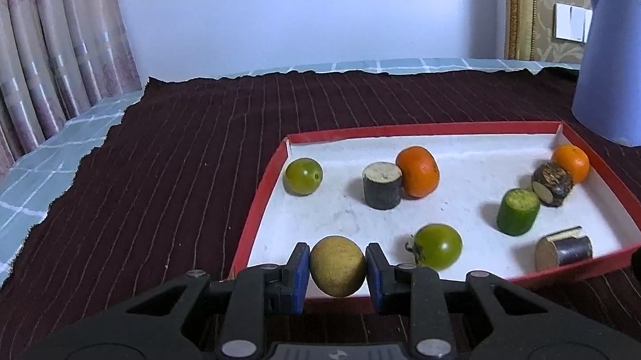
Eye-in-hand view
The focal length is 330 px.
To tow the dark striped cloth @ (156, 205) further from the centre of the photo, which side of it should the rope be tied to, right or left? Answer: left
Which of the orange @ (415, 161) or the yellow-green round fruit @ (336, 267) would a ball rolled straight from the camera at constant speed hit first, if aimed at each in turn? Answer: the yellow-green round fruit
